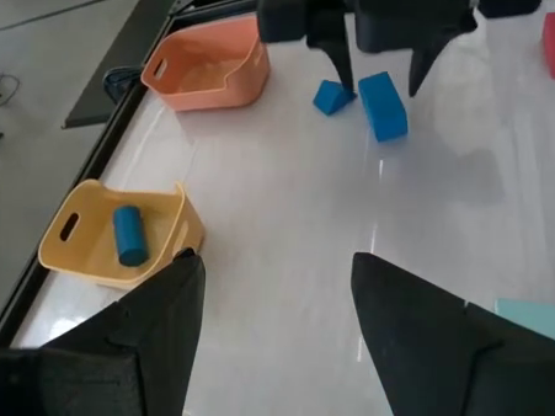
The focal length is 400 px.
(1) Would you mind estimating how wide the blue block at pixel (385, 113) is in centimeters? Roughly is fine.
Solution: 3 centimetres.
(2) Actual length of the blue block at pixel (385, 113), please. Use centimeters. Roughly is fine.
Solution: 6 centimetres.
